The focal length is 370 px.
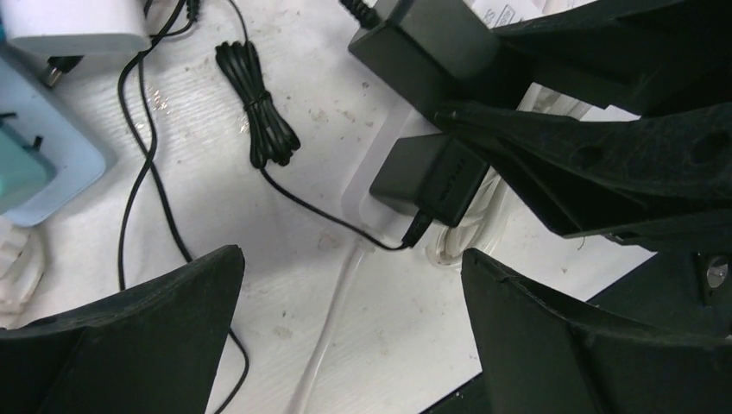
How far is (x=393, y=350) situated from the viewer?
25.1 centimetres

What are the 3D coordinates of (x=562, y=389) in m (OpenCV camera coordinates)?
(0.039, 0.035, 0.072)

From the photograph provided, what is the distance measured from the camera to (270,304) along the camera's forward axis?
0.217 m

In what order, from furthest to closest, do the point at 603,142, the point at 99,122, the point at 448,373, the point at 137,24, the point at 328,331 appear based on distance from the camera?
the point at 448,373 > the point at 328,331 > the point at 99,122 > the point at 137,24 > the point at 603,142

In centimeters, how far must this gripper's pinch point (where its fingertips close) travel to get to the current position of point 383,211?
5.0

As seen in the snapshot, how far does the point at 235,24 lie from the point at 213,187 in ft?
0.277

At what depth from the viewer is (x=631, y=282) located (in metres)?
0.322

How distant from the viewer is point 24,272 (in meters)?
0.161

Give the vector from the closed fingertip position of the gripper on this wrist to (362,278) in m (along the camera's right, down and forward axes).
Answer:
(0.004, 0.025, 0.086)

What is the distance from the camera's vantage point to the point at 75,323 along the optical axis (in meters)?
0.072

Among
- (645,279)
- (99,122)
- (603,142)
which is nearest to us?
(603,142)

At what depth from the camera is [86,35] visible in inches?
5.10

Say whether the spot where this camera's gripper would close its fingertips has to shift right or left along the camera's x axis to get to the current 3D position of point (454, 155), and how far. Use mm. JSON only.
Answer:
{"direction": "right", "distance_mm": 42}

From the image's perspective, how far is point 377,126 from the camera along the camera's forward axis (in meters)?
0.224

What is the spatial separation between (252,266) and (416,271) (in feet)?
0.344

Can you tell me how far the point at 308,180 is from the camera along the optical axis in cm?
21.5

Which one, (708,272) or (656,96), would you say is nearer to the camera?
(656,96)

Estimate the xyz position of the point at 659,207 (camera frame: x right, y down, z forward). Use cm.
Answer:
(8.1, -0.1, 10.2)

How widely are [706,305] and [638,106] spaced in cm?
32.9

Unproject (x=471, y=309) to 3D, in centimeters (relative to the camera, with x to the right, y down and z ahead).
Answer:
(3.9, 3.5, 13.4)

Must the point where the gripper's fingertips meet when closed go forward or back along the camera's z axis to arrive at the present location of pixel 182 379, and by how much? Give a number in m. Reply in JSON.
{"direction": "back", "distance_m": 0.048}

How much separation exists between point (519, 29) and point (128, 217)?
0.660 feet

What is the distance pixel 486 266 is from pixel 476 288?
13mm

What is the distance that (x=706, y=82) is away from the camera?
125mm

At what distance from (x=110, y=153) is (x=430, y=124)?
163 millimetres

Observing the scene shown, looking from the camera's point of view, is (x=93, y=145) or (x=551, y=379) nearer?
(x=551, y=379)
